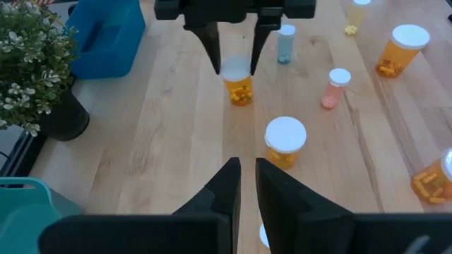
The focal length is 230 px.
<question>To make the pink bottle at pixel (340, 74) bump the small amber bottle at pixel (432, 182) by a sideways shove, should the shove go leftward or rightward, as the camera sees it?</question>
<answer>Rightward.</answer>
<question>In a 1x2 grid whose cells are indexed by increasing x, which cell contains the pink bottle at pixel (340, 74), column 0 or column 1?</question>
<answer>Column 1.</answer>
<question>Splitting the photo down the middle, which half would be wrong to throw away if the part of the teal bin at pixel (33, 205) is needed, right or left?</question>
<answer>Left.</answer>
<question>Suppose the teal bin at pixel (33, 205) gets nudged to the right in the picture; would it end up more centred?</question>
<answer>Yes.</answer>
